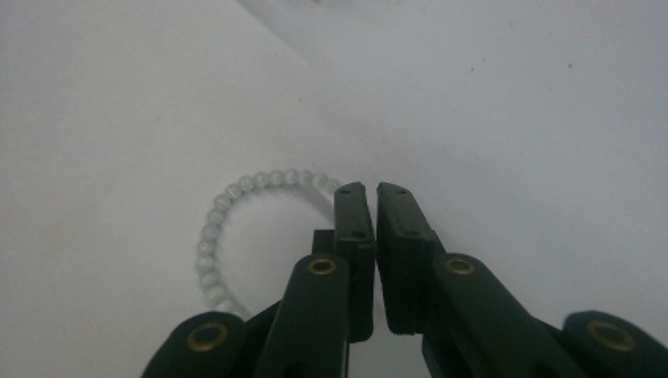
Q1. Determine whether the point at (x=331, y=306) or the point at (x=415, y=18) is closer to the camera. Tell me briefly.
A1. The point at (x=331, y=306) sits closer.

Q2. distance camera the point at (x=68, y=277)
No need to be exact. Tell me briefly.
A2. Maybe 122 mm.

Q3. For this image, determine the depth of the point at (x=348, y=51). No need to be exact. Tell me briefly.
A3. 159 mm, roughly.

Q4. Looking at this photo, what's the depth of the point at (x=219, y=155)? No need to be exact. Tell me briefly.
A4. It's about 140 mm away.

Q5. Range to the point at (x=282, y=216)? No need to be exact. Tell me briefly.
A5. Maybe 134 mm.

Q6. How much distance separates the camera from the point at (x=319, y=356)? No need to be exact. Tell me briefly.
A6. It's 49 mm away.

